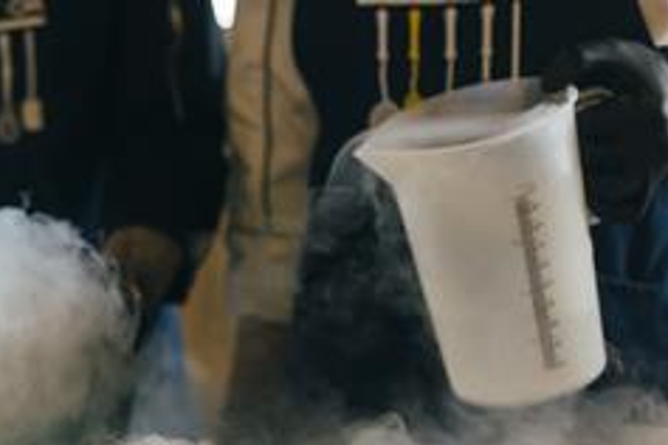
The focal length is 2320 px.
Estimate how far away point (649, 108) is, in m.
1.382
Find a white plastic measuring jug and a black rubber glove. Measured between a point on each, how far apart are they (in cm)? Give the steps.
White plastic measuring jug: pixel (497, 237), depth ≈ 133.1 cm
Black rubber glove: pixel (627, 119), depth ≈ 137.8 cm
Gap in the image plane ≈ 11.2 cm
Depth gap = 137.8 - 133.1 = 4.7 cm
Distance = √(gap in the image plane² + depth gap²) = √(11.2² + 4.7²) = 12.1 cm
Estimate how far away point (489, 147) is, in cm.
128.4
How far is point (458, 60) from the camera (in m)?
1.713
